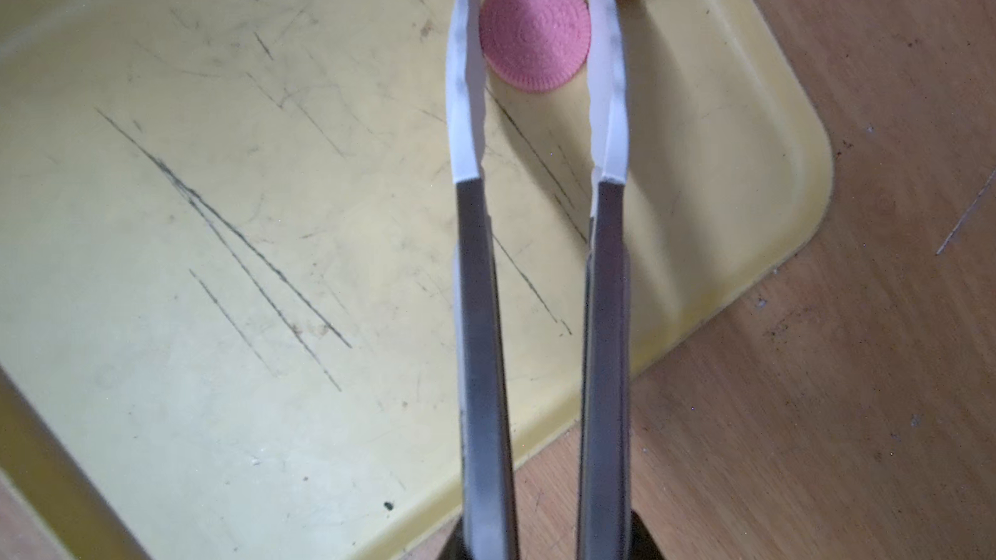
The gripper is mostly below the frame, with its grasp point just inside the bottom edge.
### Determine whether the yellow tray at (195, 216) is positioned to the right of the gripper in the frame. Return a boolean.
False

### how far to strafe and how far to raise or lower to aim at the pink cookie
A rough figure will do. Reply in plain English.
Jog 0 cm to the left and 11 cm up.

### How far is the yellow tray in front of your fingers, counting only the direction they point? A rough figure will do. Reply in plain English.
8 cm or so.

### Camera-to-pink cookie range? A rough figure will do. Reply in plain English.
Maybe 16 cm.

